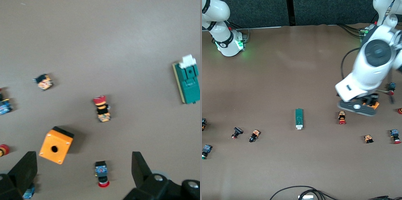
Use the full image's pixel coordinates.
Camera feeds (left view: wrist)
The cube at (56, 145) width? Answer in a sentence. The span of the cube at (56, 145) from edge to edge is 7.5 centimeters.
